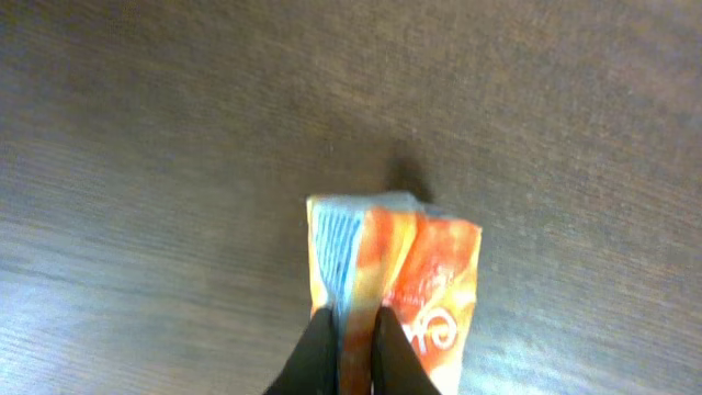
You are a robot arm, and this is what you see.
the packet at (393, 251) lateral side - Right.
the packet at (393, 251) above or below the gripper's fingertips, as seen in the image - Above.
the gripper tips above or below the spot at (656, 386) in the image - Above.
